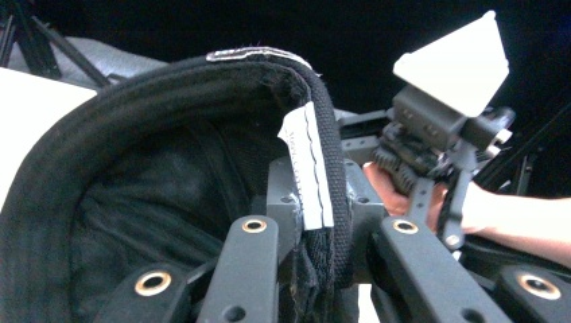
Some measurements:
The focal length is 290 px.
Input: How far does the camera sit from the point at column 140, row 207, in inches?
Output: I'd estimate 6.3in.
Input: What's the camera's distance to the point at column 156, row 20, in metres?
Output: Around 1.006m.
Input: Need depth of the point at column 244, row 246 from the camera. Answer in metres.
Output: 0.063m, roughly.
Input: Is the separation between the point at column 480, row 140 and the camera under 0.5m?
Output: Yes
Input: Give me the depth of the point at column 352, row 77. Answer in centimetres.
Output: Approximately 104.0cm.
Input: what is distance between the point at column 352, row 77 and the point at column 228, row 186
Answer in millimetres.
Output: Around 976mm.
